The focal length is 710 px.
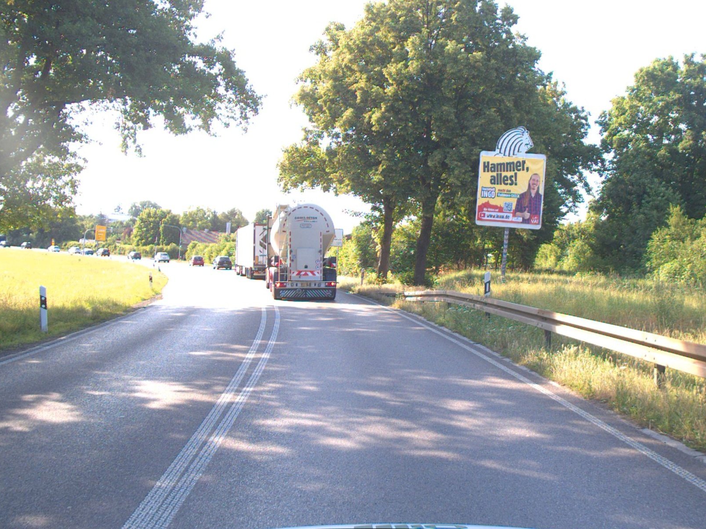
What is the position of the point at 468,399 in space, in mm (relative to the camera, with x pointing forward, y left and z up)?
(8181, -1333, -1483)

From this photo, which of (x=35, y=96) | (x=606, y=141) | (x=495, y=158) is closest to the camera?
(x=35, y=96)

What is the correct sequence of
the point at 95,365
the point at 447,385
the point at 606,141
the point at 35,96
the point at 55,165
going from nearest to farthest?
the point at 447,385, the point at 95,365, the point at 35,96, the point at 55,165, the point at 606,141

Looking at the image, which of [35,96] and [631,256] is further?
[631,256]

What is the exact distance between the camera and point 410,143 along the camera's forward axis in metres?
29.8

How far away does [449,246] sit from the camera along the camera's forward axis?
4864cm

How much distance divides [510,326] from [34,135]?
58.9 ft

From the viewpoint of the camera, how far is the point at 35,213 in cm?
2224

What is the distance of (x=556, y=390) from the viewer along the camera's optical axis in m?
8.83

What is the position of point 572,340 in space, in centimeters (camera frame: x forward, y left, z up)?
(1175, -365, -120)

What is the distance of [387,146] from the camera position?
30426mm

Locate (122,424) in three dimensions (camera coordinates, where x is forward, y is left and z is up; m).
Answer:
(6.75, 2.15, -1.43)

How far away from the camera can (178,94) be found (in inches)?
753

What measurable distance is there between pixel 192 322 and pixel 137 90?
230 inches

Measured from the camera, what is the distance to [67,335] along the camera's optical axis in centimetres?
1521

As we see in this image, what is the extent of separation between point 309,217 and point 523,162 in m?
8.59

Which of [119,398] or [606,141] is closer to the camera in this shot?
[119,398]

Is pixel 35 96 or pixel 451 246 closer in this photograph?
pixel 35 96

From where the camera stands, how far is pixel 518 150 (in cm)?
2727

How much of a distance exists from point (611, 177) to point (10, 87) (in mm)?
40358

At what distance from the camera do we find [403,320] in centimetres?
1932

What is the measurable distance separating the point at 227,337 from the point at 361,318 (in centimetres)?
616

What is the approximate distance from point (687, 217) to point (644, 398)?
130 ft
